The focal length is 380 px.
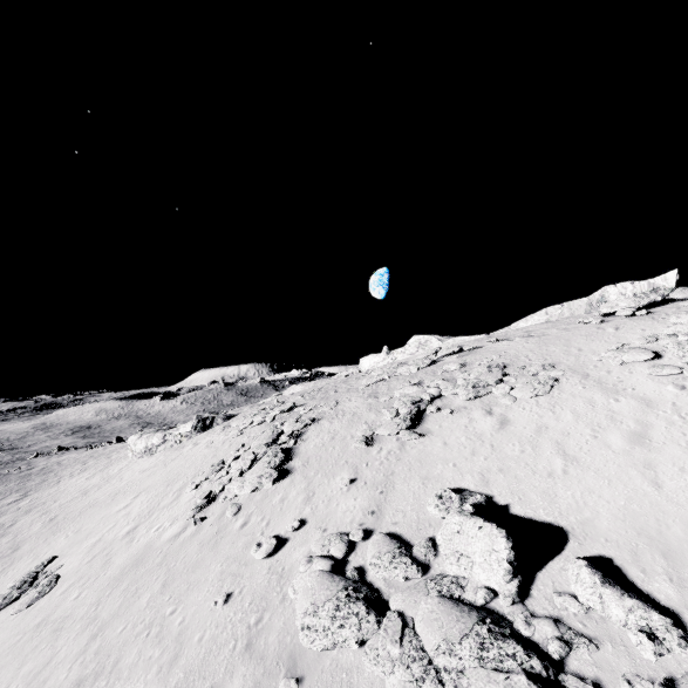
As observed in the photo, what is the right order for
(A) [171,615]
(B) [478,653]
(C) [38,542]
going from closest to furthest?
(B) [478,653]
(A) [171,615]
(C) [38,542]

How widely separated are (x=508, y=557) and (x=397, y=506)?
456cm

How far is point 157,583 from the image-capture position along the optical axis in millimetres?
13829

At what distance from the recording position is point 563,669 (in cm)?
720

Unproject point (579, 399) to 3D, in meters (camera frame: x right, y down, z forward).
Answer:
(9.75, 2.36, 15.36)

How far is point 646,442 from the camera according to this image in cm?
1202

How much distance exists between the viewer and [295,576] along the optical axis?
447 inches

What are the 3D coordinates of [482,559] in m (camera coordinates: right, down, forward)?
(3.56, 5.59, 9.48)

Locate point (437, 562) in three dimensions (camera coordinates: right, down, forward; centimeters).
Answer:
(267, 624, 1047)

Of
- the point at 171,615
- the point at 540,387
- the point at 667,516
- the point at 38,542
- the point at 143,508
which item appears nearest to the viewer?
the point at 667,516

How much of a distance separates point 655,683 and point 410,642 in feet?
14.7

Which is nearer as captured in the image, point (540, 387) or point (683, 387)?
point (683, 387)

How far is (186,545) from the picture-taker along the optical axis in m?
15.5

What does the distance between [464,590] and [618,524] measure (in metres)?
4.53

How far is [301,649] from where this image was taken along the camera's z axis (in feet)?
30.4

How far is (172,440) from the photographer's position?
37.0 m

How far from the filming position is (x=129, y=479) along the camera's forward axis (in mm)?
30110

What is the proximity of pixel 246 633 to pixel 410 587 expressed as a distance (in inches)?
189

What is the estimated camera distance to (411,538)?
1158cm

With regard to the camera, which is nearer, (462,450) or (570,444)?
(570,444)

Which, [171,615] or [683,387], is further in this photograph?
[683,387]

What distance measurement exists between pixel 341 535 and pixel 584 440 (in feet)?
29.9

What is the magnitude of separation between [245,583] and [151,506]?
12.1m
